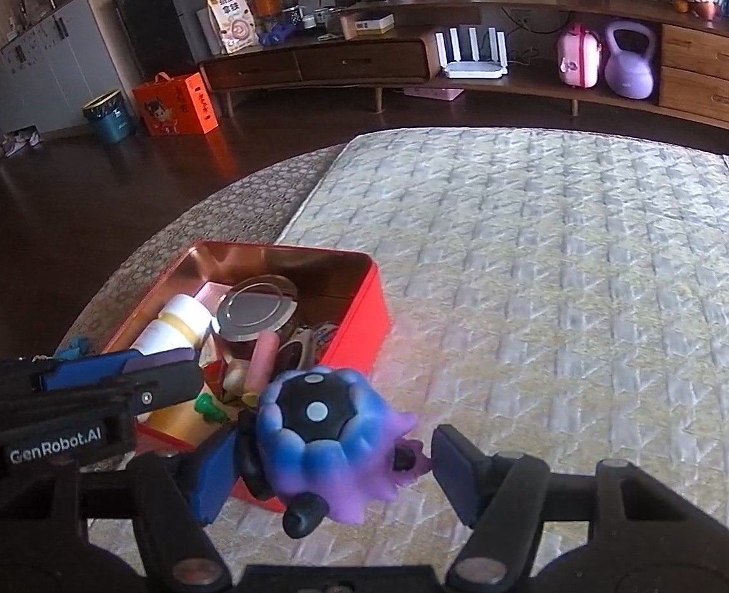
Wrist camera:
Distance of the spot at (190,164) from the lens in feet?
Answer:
Around 6.4 ft.
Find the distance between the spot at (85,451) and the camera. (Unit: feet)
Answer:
Around 0.4 ft.
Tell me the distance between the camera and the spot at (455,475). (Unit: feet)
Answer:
Around 0.3 ft.
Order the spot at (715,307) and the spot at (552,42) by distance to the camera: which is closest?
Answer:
The spot at (715,307).
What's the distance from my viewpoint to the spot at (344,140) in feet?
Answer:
Around 5.8 ft.
